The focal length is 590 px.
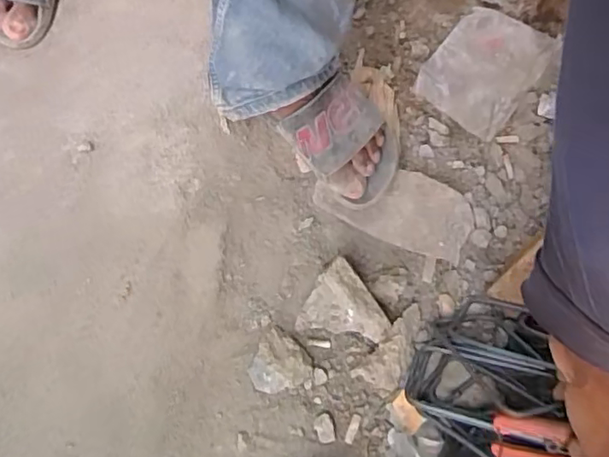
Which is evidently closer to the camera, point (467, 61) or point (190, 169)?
point (190, 169)

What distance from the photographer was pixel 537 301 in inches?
14.45

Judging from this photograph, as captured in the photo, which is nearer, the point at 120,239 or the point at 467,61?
the point at 120,239

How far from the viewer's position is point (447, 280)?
26.13 inches

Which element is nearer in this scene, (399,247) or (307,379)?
(307,379)

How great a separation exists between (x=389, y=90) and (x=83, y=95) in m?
0.382

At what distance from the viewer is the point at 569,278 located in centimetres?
33.0

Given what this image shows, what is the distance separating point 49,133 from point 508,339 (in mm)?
565

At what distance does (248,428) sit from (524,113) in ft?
1.700

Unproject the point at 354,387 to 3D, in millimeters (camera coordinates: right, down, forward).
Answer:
(53, 167, 622)

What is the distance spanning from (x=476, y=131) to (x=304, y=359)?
1.178 ft

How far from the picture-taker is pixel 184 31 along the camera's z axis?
0.763m

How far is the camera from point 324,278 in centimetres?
62.6

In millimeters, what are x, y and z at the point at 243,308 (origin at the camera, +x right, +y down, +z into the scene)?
(-66, 87, 640)

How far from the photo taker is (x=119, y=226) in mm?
637

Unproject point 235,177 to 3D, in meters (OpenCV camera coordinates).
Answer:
(-0.082, -0.061, 0.697)

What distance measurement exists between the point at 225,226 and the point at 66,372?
22.5 cm

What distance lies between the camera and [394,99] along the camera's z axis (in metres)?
0.765

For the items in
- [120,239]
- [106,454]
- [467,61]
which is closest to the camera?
[106,454]

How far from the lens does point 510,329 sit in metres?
0.623

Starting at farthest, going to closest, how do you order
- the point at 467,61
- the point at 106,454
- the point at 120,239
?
the point at 467,61, the point at 120,239, the point at 106,454

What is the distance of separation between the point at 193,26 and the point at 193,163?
8.03 inches

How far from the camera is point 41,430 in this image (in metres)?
0.566
